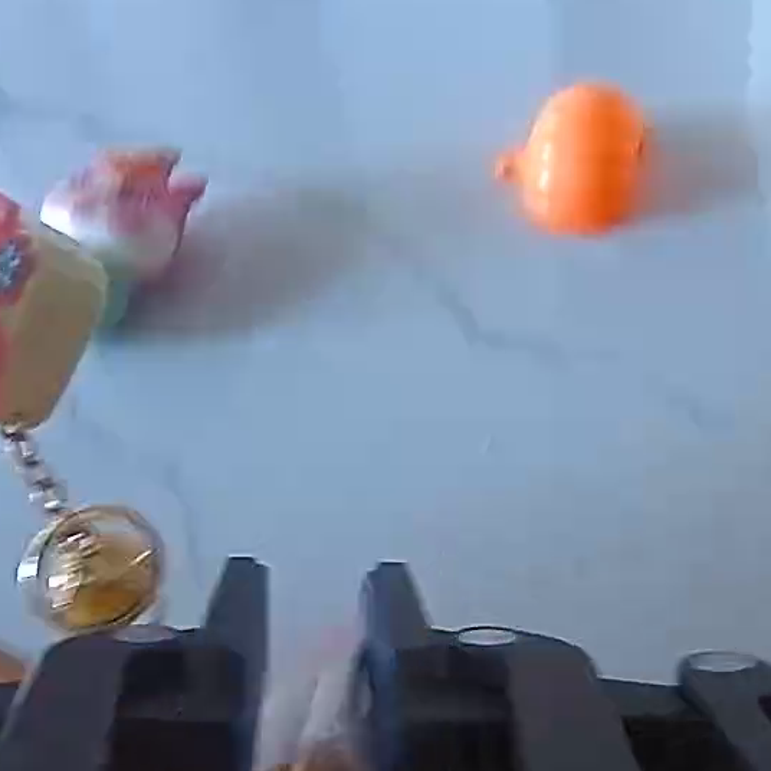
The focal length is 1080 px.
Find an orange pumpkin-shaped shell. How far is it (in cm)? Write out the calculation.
Position in the image: (581, 154)
Endpoints: (537, 222), (633, 102)
Apparent span = √((633 − 537)² + (222 − 102)²) = 154 px
Physical span ≈ 4.8 cm
Distance from the camera = focal length × physical span / apparent span = 1080 × 4.8 / 154 = 33.7 cm
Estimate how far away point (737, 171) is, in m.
0.324
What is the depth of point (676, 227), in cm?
31.3
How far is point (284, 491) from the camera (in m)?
0.274
